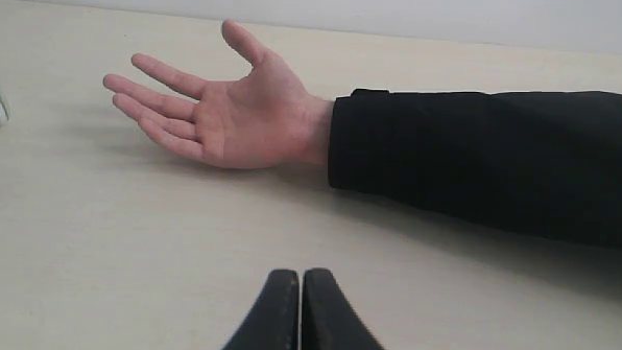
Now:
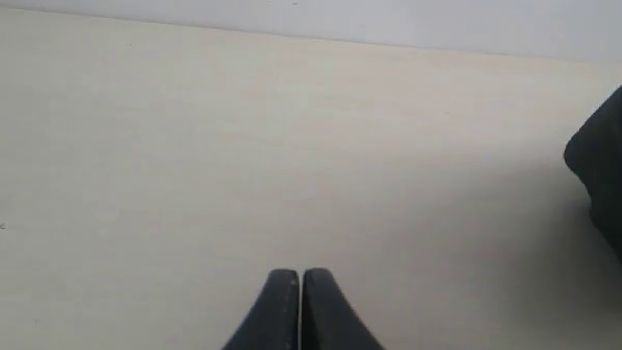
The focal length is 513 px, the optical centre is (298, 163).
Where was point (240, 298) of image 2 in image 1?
[238, 289]
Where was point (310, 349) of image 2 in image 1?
on the gripper
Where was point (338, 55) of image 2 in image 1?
[335, 47]
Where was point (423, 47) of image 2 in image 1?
[420, 38]
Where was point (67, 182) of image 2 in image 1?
[64, 174]
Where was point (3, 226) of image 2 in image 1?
[0, 219]
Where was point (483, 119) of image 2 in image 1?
hidden
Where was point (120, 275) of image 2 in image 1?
[118, 267]
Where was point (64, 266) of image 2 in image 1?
[61, 259]
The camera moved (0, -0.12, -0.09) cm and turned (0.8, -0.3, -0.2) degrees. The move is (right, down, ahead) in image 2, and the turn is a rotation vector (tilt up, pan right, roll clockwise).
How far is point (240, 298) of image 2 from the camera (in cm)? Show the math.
Same point in image 1: (238, 289)
Lens distortion: small
Corrected for the turn = (238, 289) rotated by (-0.8, 0.3, 0.2) degrees = (240, 296)
Shift in y = 296 - 298 = -2 px, too small to triangulate
Depth ≈ 37.2 cm
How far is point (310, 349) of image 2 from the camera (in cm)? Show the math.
Same point in image 1: it moves with the camera, so can't triangulate
Depth ≈ 9.5 cm
